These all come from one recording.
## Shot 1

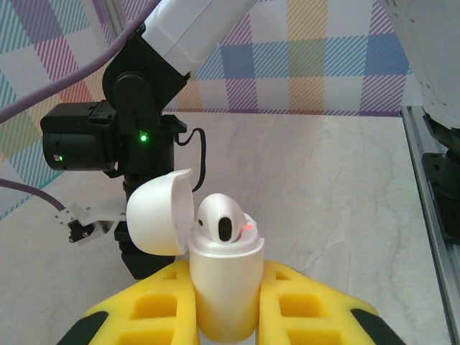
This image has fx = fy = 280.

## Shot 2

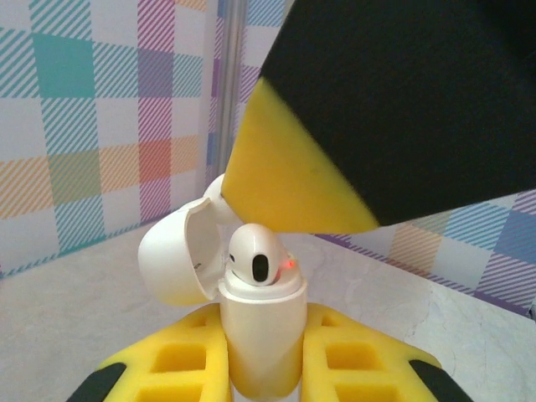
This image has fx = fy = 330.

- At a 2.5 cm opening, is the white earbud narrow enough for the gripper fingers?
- yep
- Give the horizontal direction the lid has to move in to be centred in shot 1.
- right
